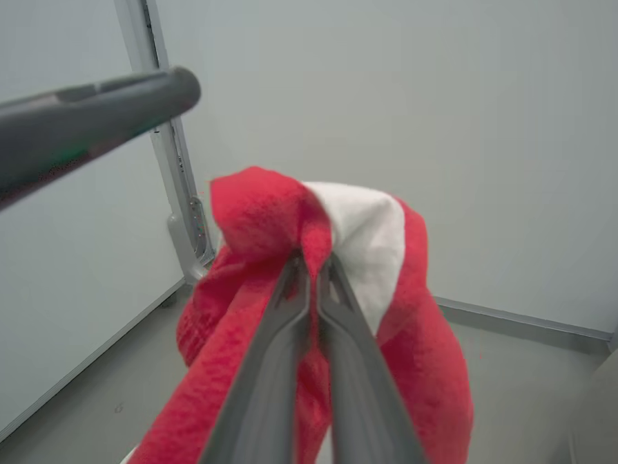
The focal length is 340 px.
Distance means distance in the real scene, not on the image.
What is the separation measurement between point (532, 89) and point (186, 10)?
62.4 centimetres

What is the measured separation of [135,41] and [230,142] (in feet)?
0.843

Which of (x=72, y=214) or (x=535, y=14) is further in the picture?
(x=72, y=214)

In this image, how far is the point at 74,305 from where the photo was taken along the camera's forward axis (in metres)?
0.588

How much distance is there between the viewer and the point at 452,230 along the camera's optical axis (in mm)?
651

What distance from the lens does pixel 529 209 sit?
0.581 meters

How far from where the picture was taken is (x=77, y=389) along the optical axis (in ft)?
2.165

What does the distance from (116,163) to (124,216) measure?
0.103 metres

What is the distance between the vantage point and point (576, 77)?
47.5 cm

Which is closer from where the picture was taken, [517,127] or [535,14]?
[535,14]

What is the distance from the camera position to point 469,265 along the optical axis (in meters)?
0.671

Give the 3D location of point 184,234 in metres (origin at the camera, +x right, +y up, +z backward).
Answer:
(-0.290, -0.006, -0.781)

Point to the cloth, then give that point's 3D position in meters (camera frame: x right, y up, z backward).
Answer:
(269, 218), at (-0.012, 0.004, -0.105)

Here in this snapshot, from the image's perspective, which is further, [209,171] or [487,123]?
[209,171]

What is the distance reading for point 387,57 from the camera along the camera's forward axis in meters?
0.554

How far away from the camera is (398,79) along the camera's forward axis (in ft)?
1.848

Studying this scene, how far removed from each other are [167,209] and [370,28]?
0.544 metres

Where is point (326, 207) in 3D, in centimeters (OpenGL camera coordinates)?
(0.6, 0.8, -10.5)
